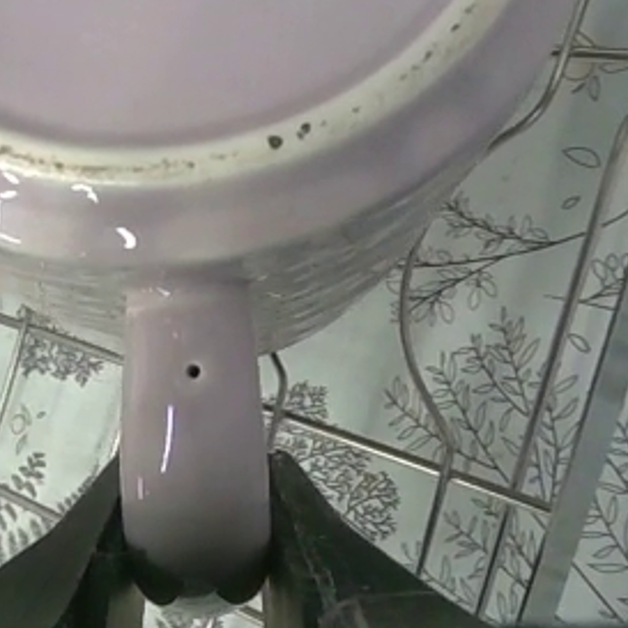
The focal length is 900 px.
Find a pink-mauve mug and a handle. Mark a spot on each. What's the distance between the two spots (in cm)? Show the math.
Pink-mauve mug: pixel (180, 54), depth ~ 9.2 cm
Handle: pixel (194, 452), depth ~ 10.3 cm
Offset in the image plane ~ 4.2 cm
Depth offset = 10.3 - 9.2 = 1.1 cm
Distance = sqrt(offset in the image plane**2 + depth offset**2) = sqrt(4.2**2 + 1.1**2) = 4.3 cm
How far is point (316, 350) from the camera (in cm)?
23.9
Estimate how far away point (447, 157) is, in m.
0.092
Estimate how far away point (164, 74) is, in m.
0.092
